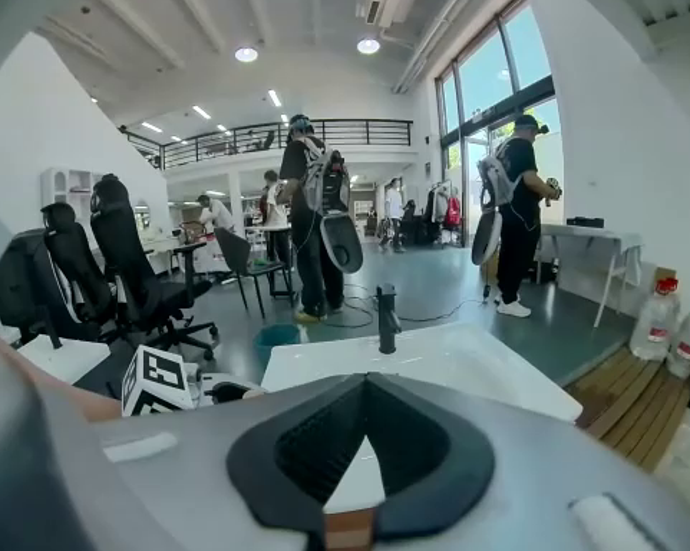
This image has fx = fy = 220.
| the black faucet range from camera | 0.49 m. |
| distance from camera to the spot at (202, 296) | 2.37 m. |
